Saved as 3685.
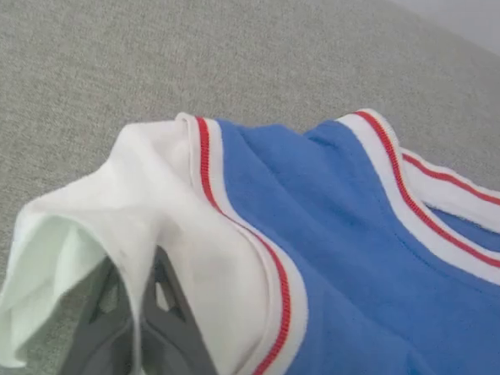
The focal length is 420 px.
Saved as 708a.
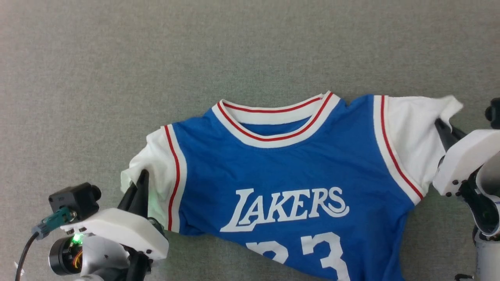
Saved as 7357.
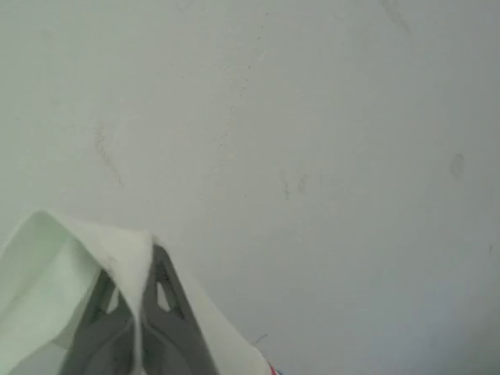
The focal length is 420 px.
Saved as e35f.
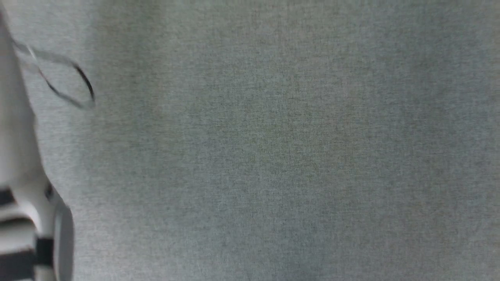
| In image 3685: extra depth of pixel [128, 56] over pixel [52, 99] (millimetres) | 27 |
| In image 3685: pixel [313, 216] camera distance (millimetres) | 175 |
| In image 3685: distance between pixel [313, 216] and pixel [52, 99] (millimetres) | 113 |
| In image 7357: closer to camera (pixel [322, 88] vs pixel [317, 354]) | pixel [322, 88] |
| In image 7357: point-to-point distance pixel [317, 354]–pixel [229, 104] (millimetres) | 163 |
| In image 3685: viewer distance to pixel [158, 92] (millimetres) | 178 |
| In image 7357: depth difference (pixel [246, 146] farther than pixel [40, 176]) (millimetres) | 30 |
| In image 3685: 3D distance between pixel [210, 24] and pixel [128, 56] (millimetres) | 53 |
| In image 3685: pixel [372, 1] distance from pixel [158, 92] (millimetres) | 191 |
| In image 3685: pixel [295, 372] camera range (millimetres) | 138 |
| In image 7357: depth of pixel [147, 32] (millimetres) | 157 |
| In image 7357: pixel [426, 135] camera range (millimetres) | 224 |
